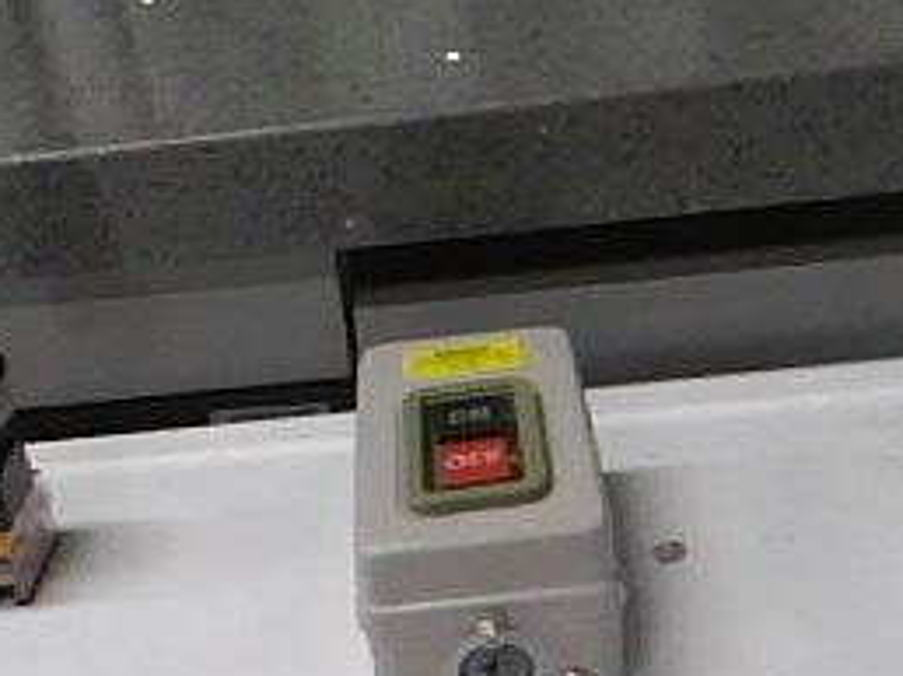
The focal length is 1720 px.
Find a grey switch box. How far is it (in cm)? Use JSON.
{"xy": [484, 534], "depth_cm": 37.2}
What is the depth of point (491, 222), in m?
0.49
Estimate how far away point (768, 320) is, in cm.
51.5
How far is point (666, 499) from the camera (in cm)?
46.3
